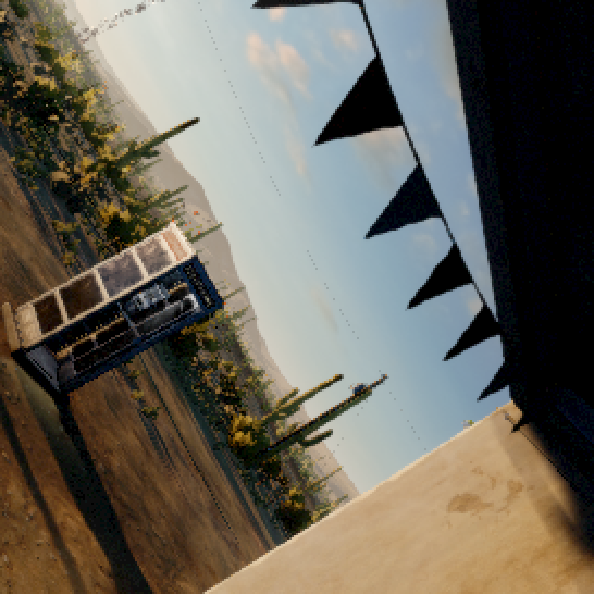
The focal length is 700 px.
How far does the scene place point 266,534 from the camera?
2825 centimetres

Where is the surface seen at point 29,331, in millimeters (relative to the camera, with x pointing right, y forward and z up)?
(-3556, 9737, -544)

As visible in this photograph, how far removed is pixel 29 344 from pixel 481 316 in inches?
291

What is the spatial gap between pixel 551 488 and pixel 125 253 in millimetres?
7553

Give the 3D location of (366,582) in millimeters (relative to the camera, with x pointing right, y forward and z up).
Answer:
(450, 4201, -1817)

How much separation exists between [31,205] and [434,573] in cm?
1616

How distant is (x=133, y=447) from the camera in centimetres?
1312

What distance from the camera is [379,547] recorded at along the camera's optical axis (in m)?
4.35

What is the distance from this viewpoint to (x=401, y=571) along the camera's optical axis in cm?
417

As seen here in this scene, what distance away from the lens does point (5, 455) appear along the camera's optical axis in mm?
7162

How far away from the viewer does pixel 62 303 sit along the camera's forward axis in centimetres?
995

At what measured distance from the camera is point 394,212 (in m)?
3.06

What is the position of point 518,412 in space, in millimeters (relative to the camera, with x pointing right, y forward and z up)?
(1580, 4735, -832)

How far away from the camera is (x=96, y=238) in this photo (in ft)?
91.0

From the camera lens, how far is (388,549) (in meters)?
4.31
